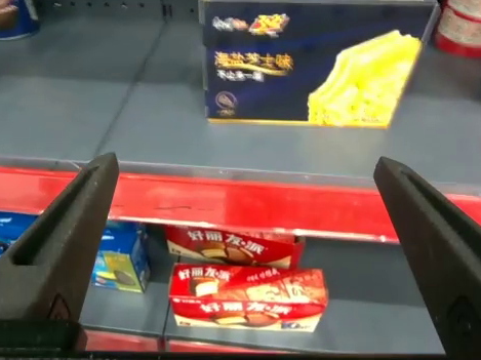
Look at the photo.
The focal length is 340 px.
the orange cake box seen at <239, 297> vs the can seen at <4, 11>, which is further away orange cake box
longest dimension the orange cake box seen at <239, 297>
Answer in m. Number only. 0.227
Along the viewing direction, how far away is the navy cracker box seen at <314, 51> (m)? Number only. 0.240
